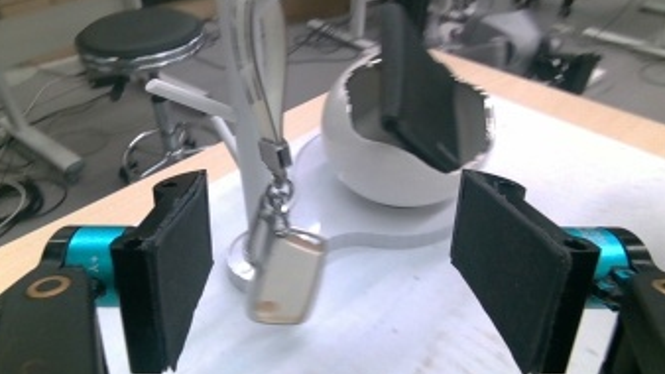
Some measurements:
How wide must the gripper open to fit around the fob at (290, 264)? For the fob at (290, 264), the width is 1.4 inches.
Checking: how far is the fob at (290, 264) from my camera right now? The distance between the camera and the fob at (290, 264) comes out to 9.4 inches.
